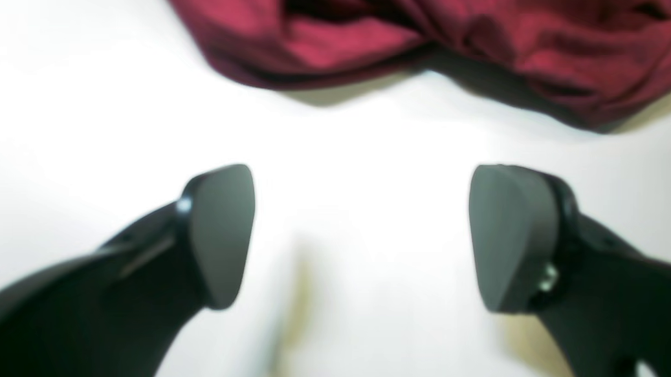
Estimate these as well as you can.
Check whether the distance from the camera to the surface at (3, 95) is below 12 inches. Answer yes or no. yes
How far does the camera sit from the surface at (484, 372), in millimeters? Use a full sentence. Measured from the camera, the surface at (484, 372) is 135 millimeters away.
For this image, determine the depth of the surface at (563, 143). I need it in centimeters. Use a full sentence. In this image, the depth of the surface at (563, 143) is roughly 17.6 centimeters.
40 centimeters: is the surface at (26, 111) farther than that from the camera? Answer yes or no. no
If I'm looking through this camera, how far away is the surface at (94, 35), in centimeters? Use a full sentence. In camera coordinates, the surface at (94, 35) has a depth of 17.8 centimeters.
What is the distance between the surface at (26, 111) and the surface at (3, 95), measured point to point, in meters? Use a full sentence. The estimated distance from the surface at (3, 95) to the surface at (26, 111) is 0.013 meters.
